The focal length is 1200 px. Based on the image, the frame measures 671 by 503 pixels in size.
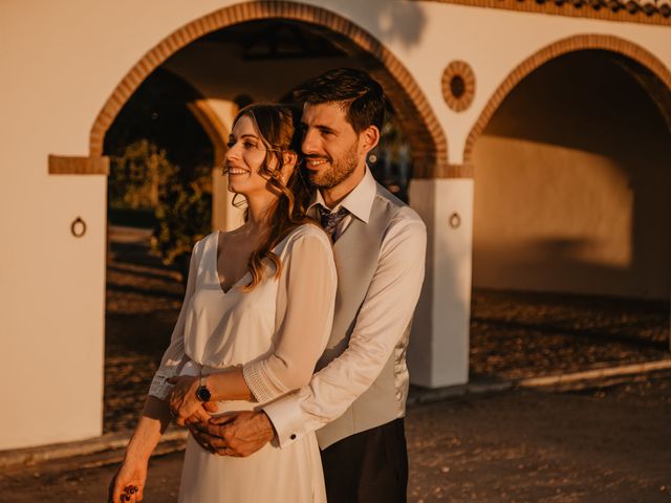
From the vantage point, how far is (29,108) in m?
7.67

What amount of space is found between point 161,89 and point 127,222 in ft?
55.4

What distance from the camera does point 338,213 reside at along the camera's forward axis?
351cm

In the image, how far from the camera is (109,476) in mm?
7434

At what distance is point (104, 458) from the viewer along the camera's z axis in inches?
308

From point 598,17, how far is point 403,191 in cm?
2187

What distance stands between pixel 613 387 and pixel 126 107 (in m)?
8.64

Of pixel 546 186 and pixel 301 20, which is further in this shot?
pixel 546 186

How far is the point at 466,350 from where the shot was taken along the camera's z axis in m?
10.5

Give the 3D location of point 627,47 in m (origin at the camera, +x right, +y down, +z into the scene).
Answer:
(2.77, -1.93, 11.35)

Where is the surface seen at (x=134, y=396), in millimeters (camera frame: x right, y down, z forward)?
(-1629, 1178, 9719)

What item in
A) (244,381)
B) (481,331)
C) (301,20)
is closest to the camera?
(244,381)

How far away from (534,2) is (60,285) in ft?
16.5

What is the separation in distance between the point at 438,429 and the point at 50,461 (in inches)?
113

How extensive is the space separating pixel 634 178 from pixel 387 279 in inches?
546

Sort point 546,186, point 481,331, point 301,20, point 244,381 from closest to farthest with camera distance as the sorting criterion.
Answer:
1. point 244,381
2. point 301,20
3. point 481,331
4. point 546,186

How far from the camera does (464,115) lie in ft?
33.6

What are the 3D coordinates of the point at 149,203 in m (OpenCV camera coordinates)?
(-6.20, -1.59, 39.94)

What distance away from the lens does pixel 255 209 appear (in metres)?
3.36

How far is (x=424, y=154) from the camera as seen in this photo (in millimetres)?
10172

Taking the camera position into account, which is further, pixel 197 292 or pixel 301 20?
pixel 301 20

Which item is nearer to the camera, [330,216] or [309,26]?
[330,216]

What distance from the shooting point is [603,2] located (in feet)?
36.0
